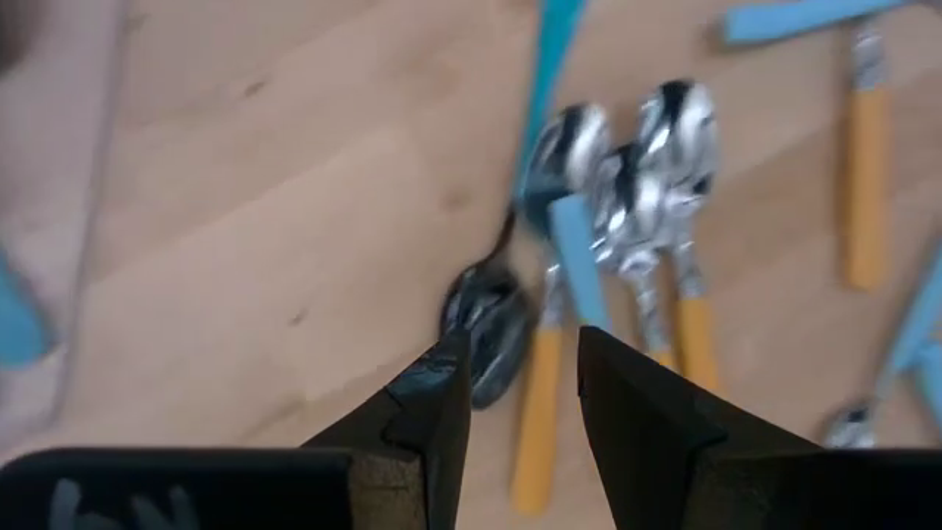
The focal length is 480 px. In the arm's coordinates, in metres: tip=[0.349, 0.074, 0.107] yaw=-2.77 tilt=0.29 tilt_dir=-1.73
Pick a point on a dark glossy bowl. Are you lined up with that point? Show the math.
Dark glossy bowl: at (486, 318)
Spot straight below the gripper: (464, 290)
Offset right in the image ≈ 0.009 m
Offset up in the image ≈ -0.012 m
Image right, in the arm's axes = (cos(yaw), sin(yaw)) = (cos(-2.77), sin(-2.77)) = (-0.932, -0.363)
Image up, in the arm's axes = (-sin(yaw), cos(yaw)) = (0.363, -0.932)
Move = offset right × image right + offset up × image up = 0.009 × (-0.932, -0.363) + (-0.012) × (0.363, -0.932) = (-0.013, 0.008) m
New position = tip + move = (0.349, 0.074) + (-0.013, 0.008) = (0.336, 0.082) m
Length of the move = √((-0.013)² + 0.008²) = 0.015 m
Lined up (within 0.02 m)? 0.015 < 0.02, so yes
